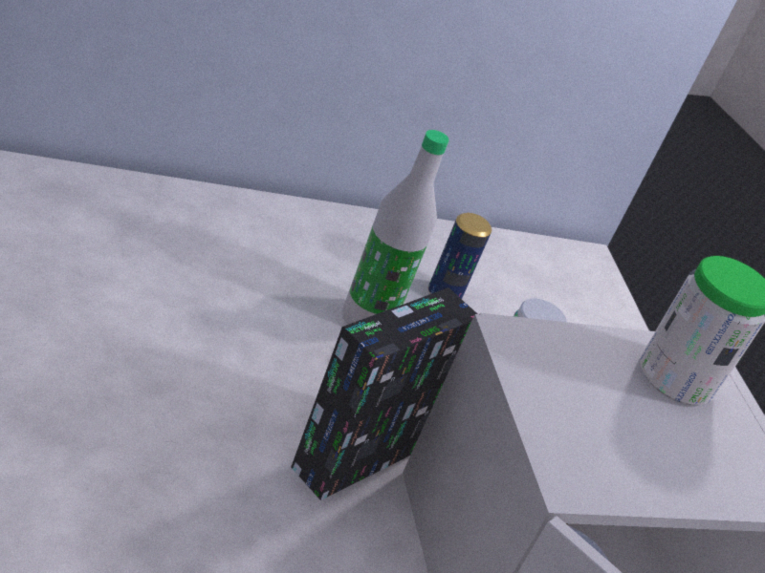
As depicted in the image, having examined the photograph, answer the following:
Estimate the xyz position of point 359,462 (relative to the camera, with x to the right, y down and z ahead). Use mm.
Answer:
(-27, 200, 1256)

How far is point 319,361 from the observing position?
143.4 centimetres

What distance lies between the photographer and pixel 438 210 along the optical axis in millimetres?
1790

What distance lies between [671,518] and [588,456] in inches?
3.66

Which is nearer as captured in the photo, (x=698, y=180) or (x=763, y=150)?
(x=698, y=180)

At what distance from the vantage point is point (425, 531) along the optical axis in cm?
123.8

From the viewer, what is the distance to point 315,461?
124.0cm

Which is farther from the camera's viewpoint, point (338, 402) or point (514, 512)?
point (338, 402)

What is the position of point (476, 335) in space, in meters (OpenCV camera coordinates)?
(0.099, 0.052, 1.163)

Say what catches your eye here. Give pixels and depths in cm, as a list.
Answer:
- jar (706,330): 110.0 cm
- bottle (398,237): 140.4 cm

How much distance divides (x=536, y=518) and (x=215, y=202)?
818 mm

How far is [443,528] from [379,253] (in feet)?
1.282

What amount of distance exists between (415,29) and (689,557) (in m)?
0.803

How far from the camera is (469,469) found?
1.143 m

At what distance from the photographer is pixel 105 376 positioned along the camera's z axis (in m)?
1.302

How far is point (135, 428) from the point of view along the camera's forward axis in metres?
1.254

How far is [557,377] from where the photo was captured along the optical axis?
44.53 inches

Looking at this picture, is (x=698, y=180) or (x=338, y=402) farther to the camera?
(x=698, y=180)
